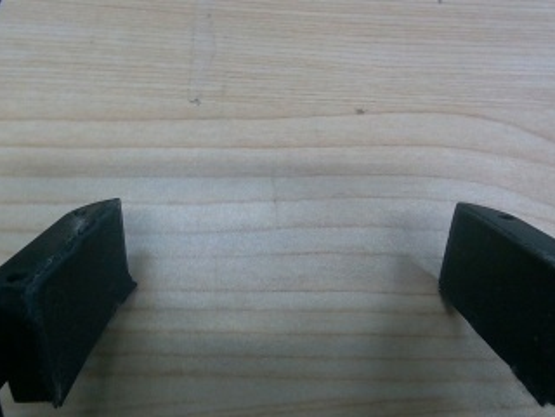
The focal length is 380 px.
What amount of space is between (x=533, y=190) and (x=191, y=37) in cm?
12.7

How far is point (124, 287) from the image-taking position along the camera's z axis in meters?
0.09

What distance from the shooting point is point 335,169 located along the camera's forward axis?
0.12 meters

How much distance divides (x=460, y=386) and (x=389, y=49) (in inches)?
4.46

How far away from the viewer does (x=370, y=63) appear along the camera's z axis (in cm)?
13.9

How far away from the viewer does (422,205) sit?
4.51 inches

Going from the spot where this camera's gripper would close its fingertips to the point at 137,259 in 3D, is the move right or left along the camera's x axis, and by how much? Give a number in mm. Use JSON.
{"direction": "left", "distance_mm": 40}

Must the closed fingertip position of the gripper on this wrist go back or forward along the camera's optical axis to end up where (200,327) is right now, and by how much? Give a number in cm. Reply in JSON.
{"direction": "back", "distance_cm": 1.9}

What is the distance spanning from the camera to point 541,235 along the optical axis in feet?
0.25

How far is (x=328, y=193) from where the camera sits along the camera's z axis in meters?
0.12

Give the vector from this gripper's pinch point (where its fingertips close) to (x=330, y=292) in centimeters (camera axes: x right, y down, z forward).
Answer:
(1.3, 1.5, -1.3)

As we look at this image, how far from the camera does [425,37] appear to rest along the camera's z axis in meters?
0.15

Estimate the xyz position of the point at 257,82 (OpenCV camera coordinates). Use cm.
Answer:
(-0.7, -4.4, 13.2)

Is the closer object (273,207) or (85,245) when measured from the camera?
(85,245)

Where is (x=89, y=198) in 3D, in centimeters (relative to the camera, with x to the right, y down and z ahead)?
(-5.7, -0.3, 10.9)

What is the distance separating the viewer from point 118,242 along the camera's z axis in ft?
0.26

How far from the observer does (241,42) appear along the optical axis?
14.1cm

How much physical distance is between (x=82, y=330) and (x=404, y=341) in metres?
0.07

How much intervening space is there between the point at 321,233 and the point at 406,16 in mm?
100

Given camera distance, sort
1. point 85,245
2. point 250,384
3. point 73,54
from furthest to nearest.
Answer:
1. point 73,54
2. point 250,384
3. point 85,245

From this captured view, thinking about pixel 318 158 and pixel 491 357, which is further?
pixel 318 158

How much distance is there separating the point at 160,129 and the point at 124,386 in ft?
0.25

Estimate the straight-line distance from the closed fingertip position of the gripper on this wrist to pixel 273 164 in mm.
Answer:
22

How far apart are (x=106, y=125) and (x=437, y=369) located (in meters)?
0.12

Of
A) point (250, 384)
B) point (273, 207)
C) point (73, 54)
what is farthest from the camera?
point (73, 54)

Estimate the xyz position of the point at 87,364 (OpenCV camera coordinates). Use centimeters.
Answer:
(-4.7, 3.8, 8.9)

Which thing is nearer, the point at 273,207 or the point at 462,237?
the point at 462,237
